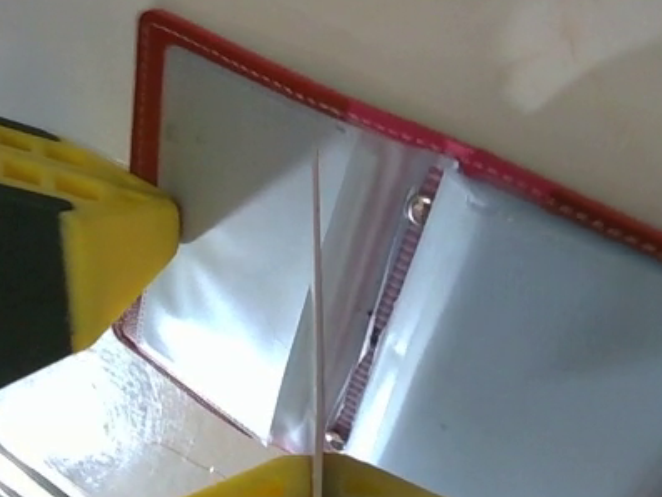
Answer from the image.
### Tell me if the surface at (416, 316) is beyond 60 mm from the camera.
yep

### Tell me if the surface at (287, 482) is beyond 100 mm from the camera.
nope

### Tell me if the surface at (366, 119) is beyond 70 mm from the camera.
yep

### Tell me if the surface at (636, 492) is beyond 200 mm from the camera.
nope

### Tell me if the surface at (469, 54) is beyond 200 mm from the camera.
nope

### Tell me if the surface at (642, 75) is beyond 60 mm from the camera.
yep

